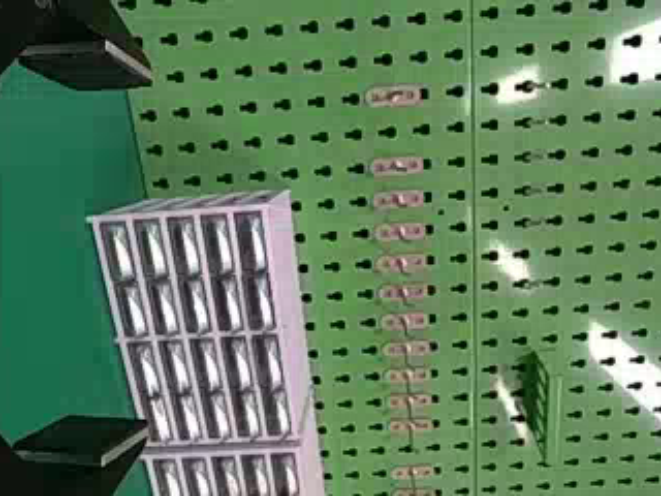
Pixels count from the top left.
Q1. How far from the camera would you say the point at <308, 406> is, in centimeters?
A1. approx. 71.5 centimeters

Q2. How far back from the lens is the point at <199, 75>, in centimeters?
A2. approx. 65.2 centimeters

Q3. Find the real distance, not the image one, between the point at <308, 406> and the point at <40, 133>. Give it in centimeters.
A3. approx. 51.3 centimeters

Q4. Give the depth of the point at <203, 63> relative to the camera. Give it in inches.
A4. approx. 25.5 inches

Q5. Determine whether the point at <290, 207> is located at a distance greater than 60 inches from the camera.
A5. nope

